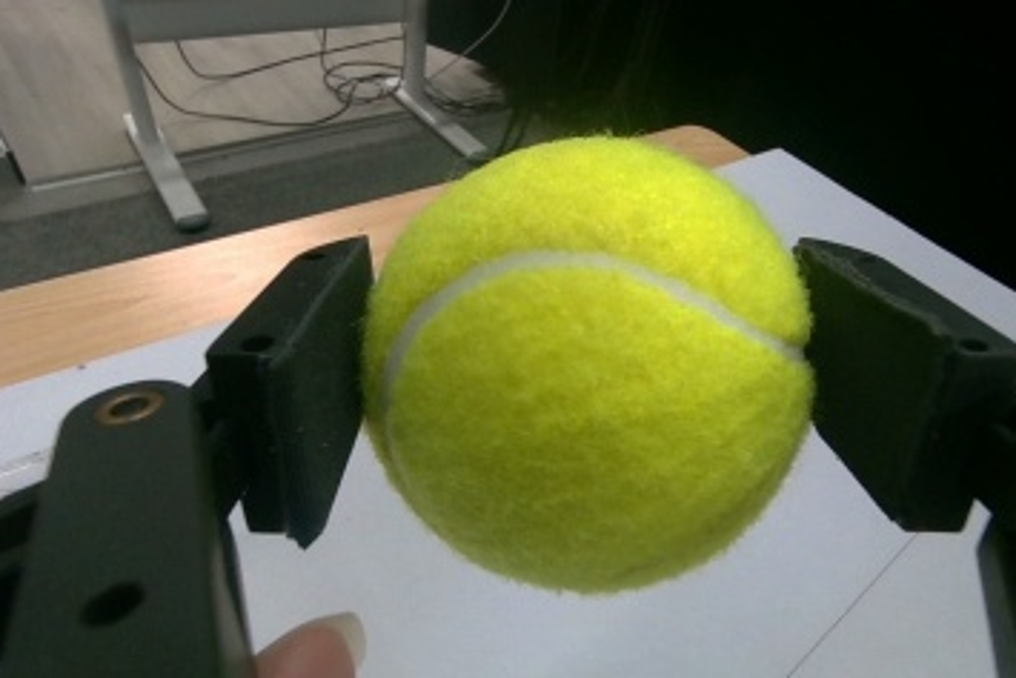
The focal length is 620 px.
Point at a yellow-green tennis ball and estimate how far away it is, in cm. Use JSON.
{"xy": [588, 384], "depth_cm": 8.1}
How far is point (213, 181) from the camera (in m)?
1.578
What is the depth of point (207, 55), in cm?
205.3
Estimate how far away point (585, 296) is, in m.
0.081
